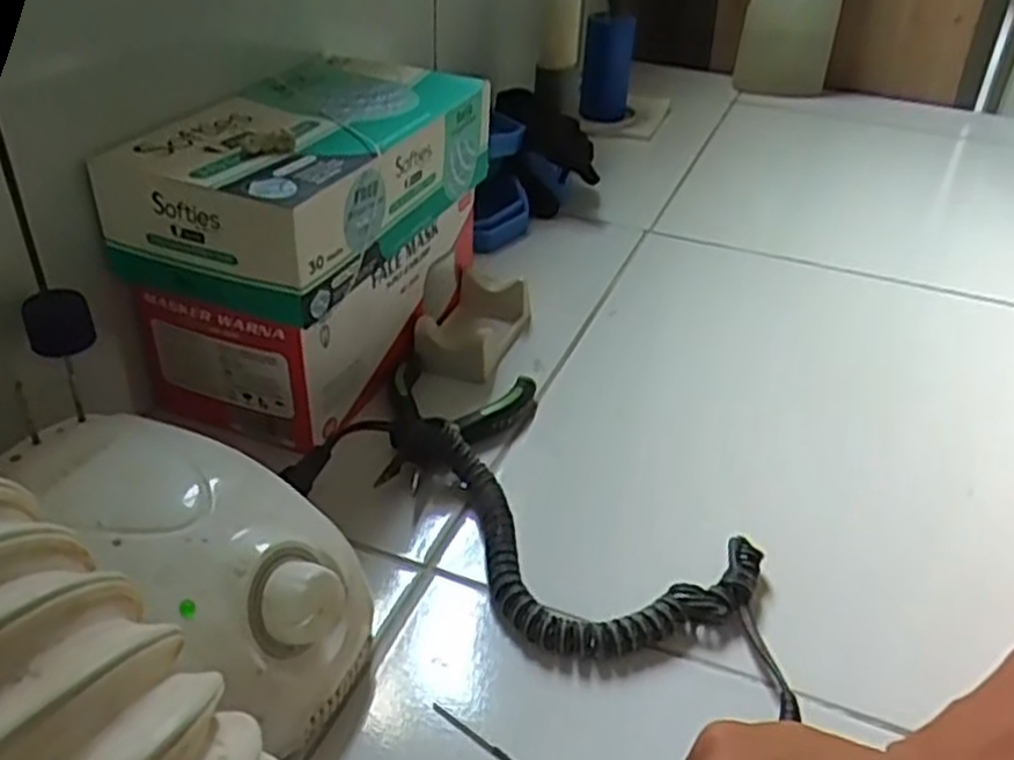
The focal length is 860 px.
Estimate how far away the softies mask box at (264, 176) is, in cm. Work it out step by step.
Endpoints: (110, 262), (490, 90)
Actual span ≈ 22.6 cm
Span in pixels = √((490 - 110)² + (262 - 90)²) = 417 px
Depth = focal length · actual span / span in pixels = 860 · 22.6 / 417 = 46.6 cm
